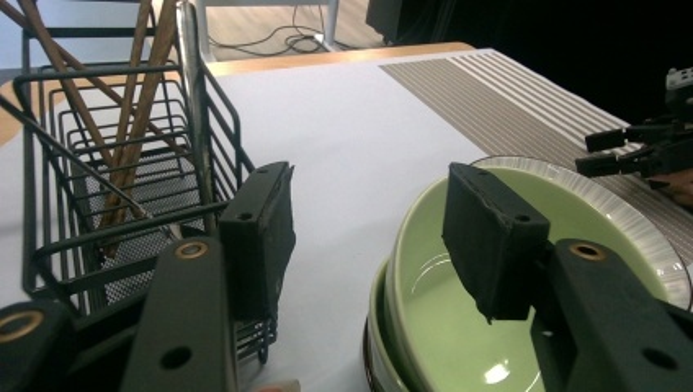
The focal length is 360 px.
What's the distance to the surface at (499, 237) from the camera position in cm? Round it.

About 8 cm.

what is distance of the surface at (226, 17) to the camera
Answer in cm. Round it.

About 233 cm.

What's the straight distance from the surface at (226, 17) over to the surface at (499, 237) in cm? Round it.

About 268 cm.

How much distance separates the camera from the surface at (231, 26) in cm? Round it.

About 223 cm.

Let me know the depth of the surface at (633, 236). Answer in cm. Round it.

About 31 cm.

